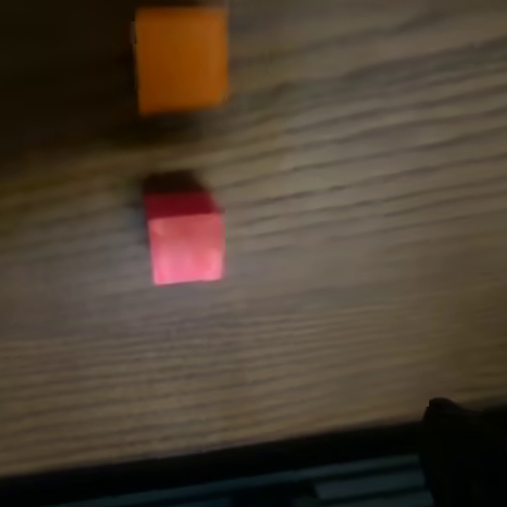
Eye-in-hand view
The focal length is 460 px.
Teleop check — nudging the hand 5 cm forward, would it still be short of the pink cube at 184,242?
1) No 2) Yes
2
